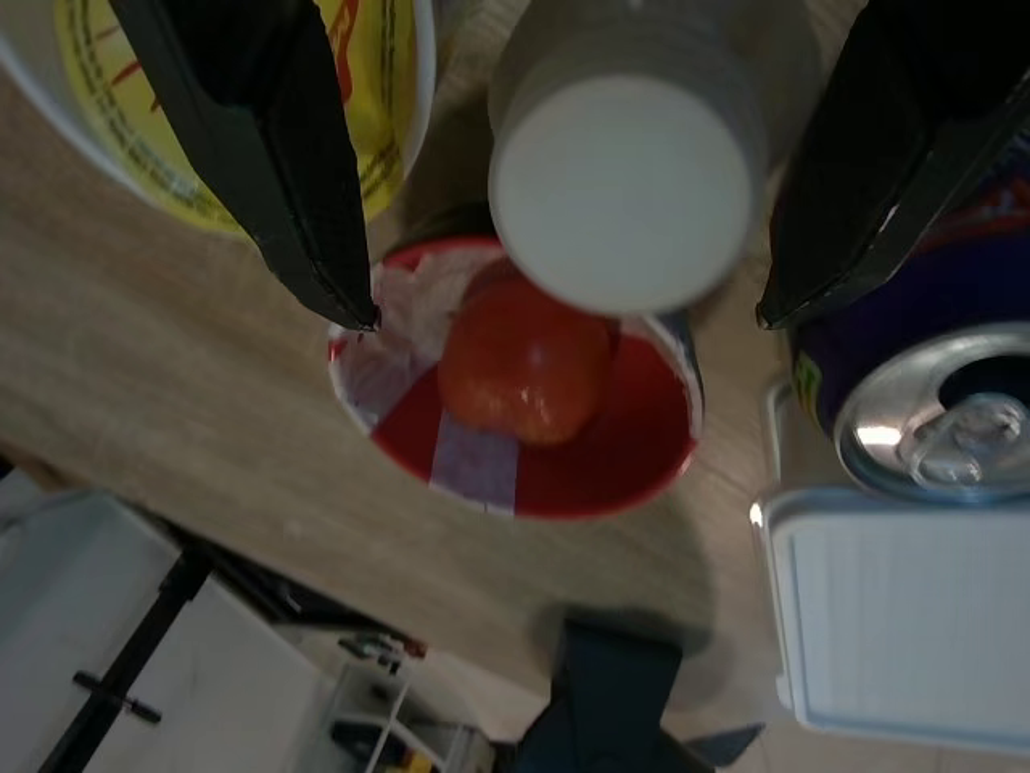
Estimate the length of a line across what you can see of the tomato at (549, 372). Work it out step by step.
Real size ≈ 6.7 cm
Opposite edges: (449, 322), (604, 400)
Size in pixels = √((604 - 449)² + (400 - 322)²) = 174 px
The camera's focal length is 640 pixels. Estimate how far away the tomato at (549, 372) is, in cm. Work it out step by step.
Distance = focal length · real size / size in pixels = 640 · 6.7 / 174 = 24.6 cm
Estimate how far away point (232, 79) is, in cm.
6.3
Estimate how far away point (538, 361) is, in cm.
23.5
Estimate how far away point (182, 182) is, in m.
0.142
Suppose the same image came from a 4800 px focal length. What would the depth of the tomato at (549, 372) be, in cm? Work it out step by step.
Distance = focal length · real size / size in pixels = 4800 · 6.7 / 174 = 184.8 cm
